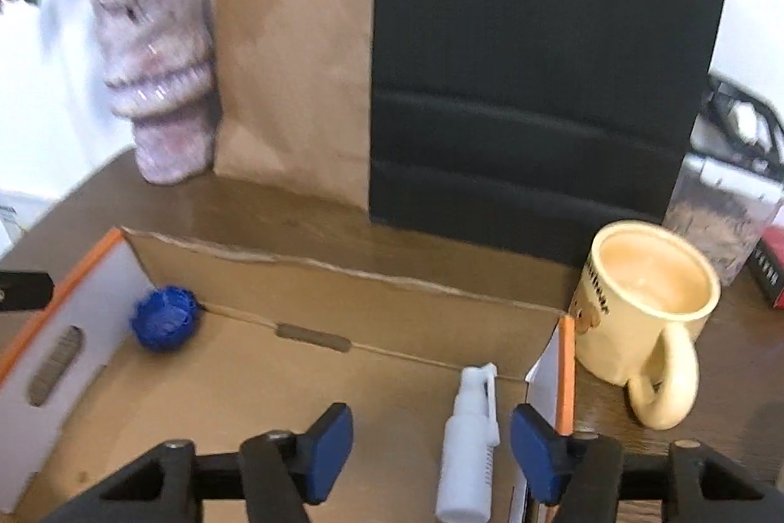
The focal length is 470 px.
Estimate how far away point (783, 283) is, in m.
0.357
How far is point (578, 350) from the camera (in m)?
0.320
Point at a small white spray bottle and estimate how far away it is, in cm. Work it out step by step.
Location: (470, 454)
Opposite edges: (442, 441), (494, 448)
Apparent size = sqrt((494 - 442)**2 + (448 - 441)**2) = 52 px
Physical size ~ 2.8 cm
Distance = focal length * physical size / apparent size = 470 * 2.8 / 52 = 25.3 cm
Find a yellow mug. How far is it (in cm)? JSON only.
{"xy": [647, 308], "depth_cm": 26.0}
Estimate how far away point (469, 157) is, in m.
0.366
